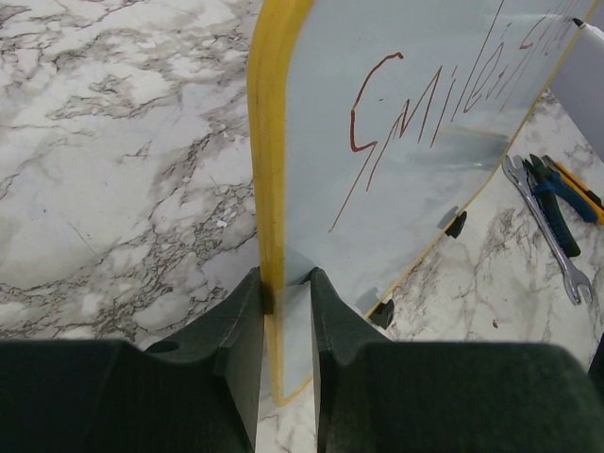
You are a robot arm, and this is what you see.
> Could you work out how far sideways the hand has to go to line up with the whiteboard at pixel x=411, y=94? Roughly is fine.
right by 4 centimetres
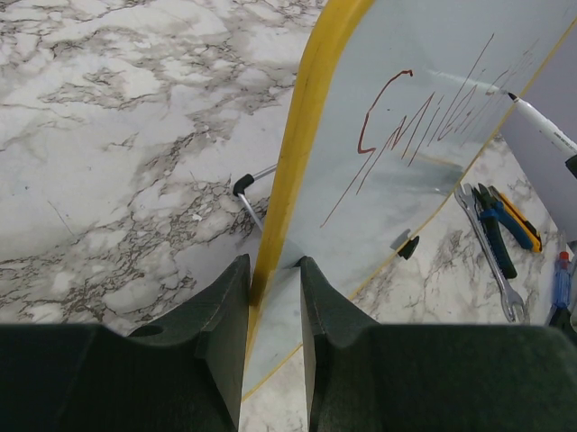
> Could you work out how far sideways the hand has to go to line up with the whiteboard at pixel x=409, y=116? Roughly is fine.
right by 5 centimetres
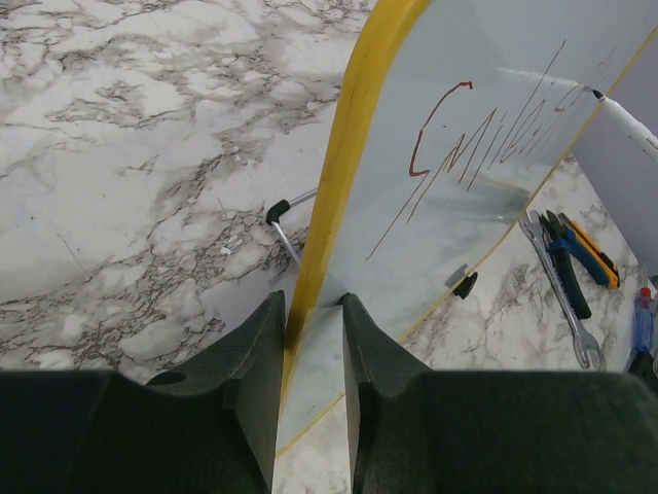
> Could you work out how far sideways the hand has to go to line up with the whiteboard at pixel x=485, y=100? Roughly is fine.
right by 5 centimetres
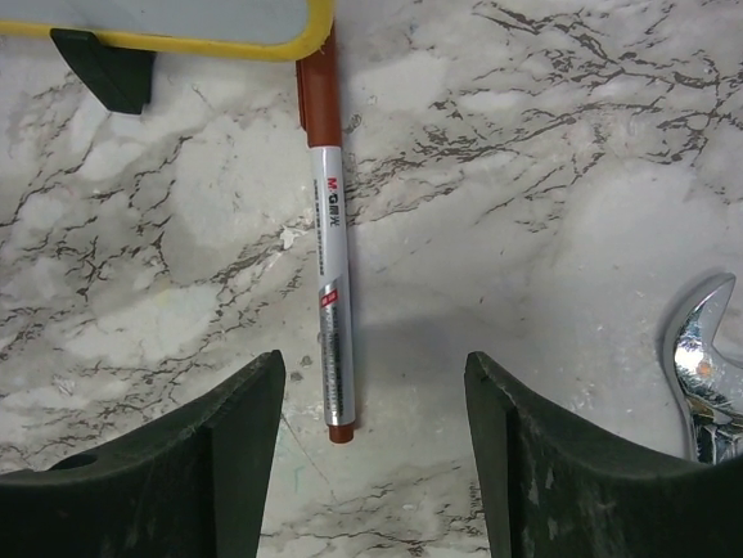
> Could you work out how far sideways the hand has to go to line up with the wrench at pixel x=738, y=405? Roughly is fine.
right by 11 centimetres
